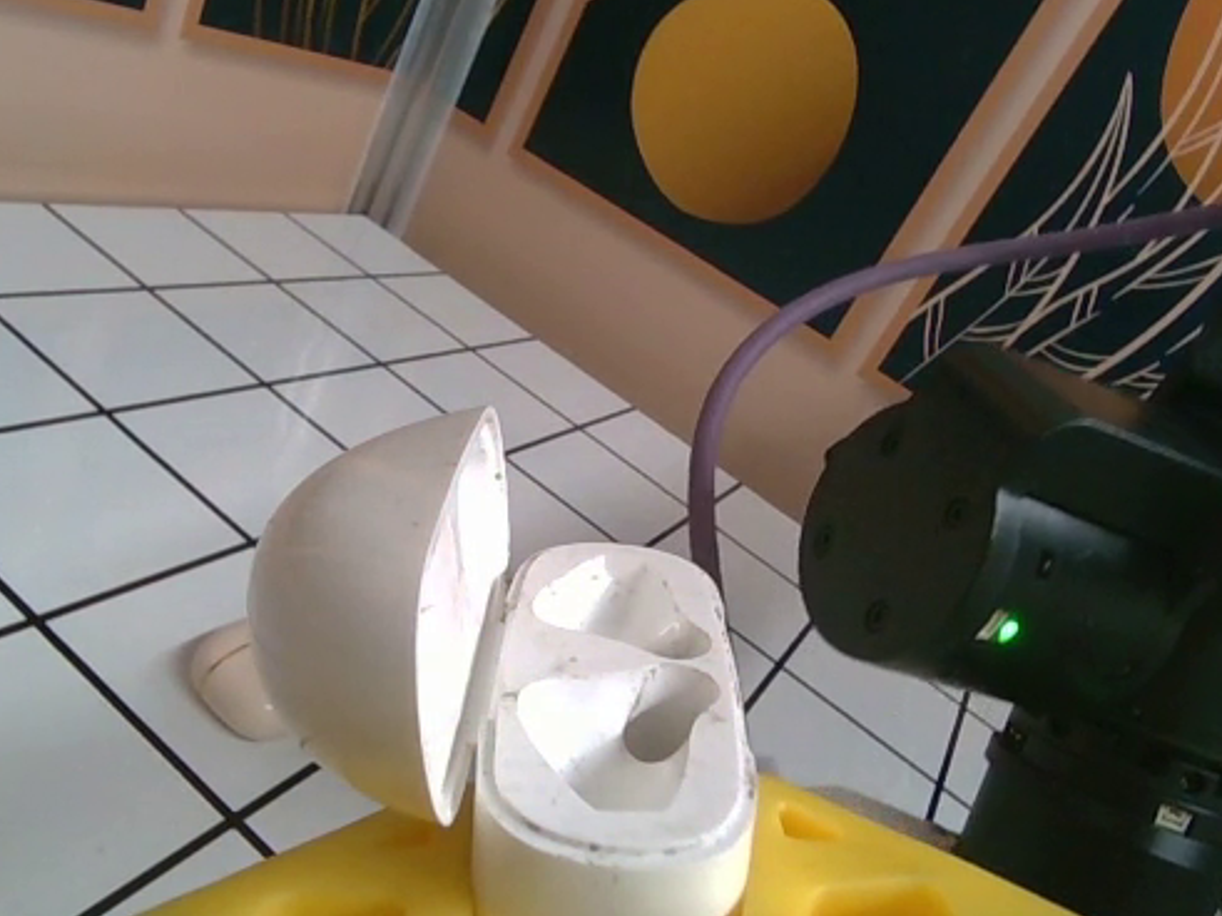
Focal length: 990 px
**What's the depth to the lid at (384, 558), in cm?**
7.2 cm

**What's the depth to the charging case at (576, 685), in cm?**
7.7 cm

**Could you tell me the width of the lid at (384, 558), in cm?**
1.9 cm

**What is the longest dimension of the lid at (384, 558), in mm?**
29 mm

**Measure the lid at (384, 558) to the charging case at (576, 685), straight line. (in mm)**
18 mm

